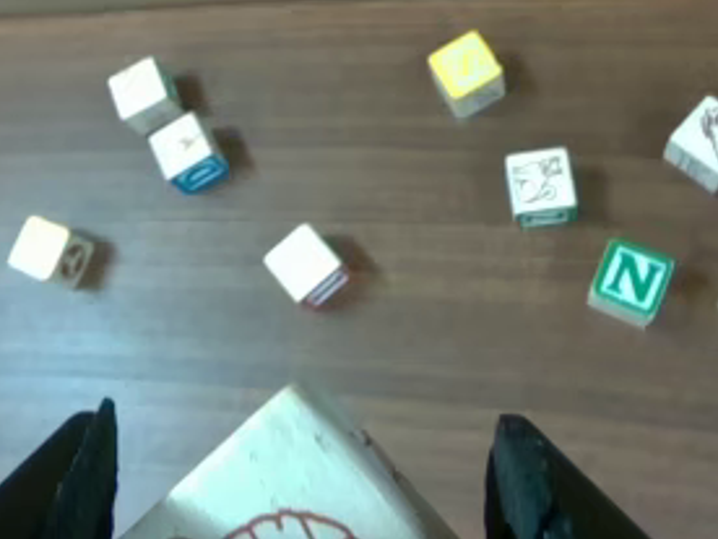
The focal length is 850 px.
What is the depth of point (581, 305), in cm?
42.1
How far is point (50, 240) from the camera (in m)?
0.478
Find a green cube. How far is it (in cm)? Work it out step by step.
Pixel: (633, 277)
Edge pixels: (617, 315), (644, 247)
Size in the image = sqrt((644 - 617)^2 + (315 - 247)^2) = 73 px
Actual size: about 3.4 cm
Depth = focal length * actual size / size in the image = 850 * 3.4 / 73 = 39.6 cm
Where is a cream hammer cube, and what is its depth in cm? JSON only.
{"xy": [714, 139], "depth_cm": 40.2}
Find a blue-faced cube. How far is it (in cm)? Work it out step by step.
Pixel: (183, 144)
Edge pixels: (169, 122), (206, 189)
Size in the image = sqrt((206 - 169)^2 + (189 - 122)^2) = 77 px
Actual size: about 4.4 cm
Depth = focal length * actual size / size in the image = 850 * 4.4 / 77 = 48.6 cm
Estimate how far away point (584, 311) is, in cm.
42.0
